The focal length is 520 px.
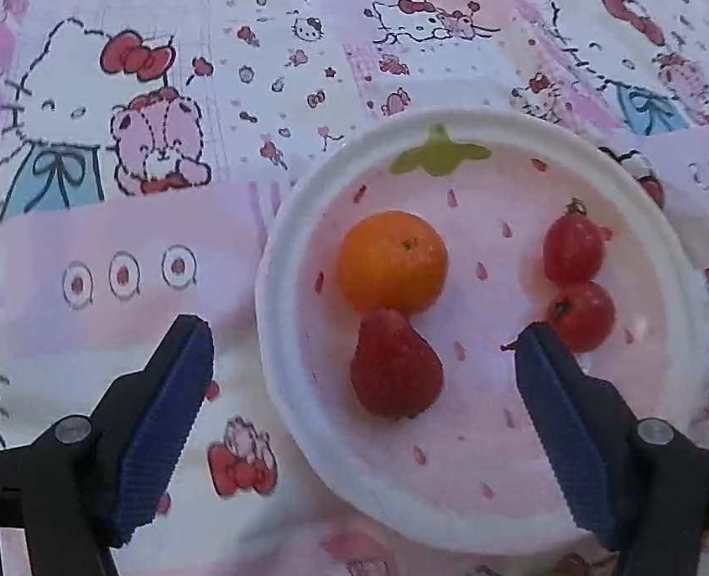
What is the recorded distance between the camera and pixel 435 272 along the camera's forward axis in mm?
197

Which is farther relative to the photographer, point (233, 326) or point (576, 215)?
point (576, 215)

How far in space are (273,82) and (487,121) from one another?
0.356ft

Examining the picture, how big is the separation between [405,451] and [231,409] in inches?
2.70

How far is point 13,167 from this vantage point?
0.195 m

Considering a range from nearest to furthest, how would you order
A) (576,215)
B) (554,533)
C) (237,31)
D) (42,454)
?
1. (42,454)
2. (554,533)
3. (576,215)
4. (237,31)

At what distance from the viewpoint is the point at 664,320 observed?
21.6 centimetres

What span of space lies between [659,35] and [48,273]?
392mm

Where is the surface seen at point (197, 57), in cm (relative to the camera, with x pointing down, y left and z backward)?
(-11.7, 8.3, -24.0)

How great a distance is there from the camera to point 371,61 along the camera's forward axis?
0.823 feet

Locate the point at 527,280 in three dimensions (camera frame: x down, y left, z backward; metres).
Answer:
(-0.002, -0.081, -0.234)

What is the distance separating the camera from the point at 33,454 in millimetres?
69

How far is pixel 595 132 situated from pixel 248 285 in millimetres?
186

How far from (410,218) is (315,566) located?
0.457 ft

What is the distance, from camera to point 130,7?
0.248 metres

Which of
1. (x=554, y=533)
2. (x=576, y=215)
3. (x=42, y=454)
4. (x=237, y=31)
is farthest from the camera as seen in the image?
(x=237, y=31)

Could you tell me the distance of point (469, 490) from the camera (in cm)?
19.0

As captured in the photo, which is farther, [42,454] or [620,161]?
[620,161]

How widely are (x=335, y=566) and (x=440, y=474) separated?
5.4 centimetres

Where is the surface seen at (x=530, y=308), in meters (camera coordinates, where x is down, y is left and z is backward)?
(0.011, -0.081, -0.229)

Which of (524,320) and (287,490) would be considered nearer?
(287,490)

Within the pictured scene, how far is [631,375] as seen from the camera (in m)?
0.216

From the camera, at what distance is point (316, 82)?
24.3 cm
